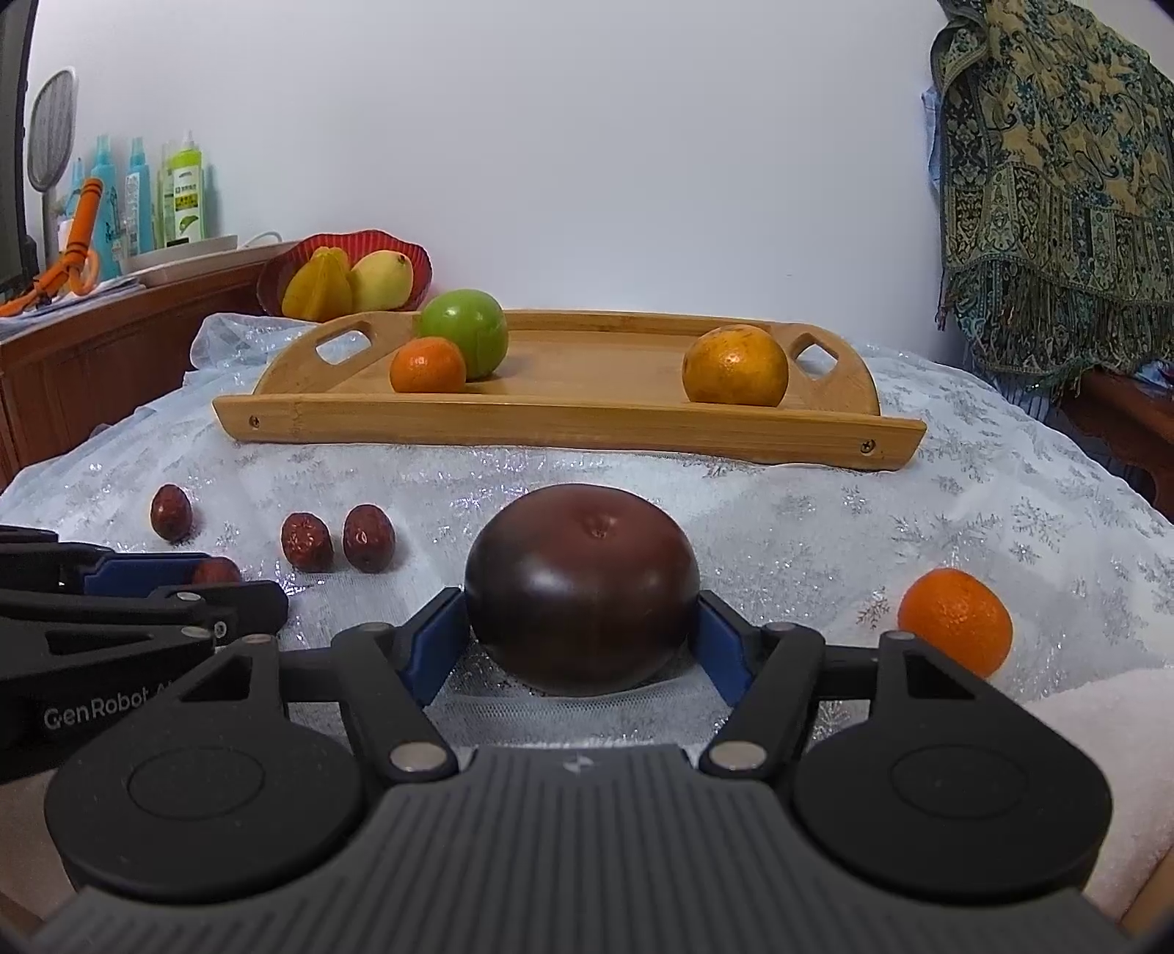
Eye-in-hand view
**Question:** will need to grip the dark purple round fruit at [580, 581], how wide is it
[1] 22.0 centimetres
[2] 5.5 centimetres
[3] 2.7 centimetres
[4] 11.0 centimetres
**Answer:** 2

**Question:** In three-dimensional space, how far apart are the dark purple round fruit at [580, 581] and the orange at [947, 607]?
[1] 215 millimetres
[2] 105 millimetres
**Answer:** 2

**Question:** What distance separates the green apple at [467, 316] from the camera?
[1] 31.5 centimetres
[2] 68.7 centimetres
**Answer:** 1

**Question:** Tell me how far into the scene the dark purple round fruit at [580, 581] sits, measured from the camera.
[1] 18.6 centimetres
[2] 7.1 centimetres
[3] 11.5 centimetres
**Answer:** 3

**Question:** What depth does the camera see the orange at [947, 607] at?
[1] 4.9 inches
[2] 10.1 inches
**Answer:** 1

